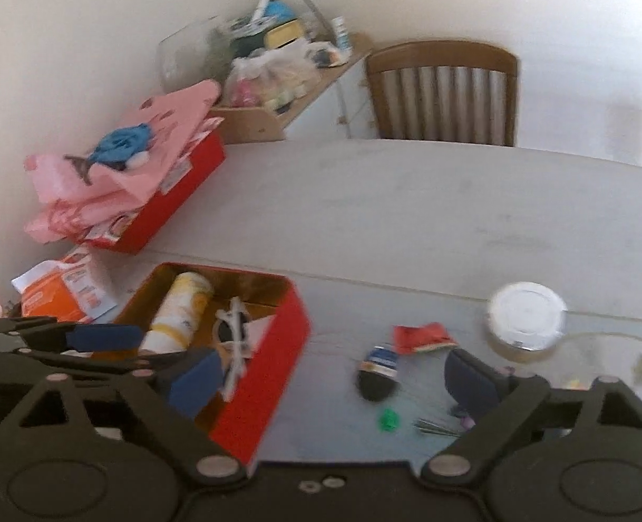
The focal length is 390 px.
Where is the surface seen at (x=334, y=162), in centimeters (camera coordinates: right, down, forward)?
(2.1, -15.8, 61.8)

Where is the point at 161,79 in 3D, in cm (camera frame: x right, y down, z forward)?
(-35.7, -40.0, 75.4)

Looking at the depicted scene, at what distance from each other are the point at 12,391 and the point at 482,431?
0.16 m

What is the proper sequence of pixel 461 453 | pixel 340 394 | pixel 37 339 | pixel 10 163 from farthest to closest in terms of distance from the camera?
pixel 10 163 > pixel 340 394 > pixel 37 339 > pixel 461 453

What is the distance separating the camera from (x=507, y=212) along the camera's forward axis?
1.442ft

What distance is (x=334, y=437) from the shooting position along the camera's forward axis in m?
0.30

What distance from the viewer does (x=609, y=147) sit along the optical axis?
0.97m

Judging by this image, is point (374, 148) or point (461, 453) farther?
point (374, 148)

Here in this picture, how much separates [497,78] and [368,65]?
378mm

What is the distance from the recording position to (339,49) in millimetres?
955

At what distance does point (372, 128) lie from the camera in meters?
1.16

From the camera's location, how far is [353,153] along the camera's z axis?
2.050 feet

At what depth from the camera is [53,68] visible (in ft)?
1.80

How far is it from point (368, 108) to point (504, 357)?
0.98 m

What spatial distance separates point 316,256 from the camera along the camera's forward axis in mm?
468

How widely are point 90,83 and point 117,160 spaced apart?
0.31 meters

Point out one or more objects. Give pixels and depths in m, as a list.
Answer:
- white jar lid (528,319): 0.305 m
- red tin box (270,377): 0.321 m

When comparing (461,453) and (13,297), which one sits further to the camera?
(13,297)
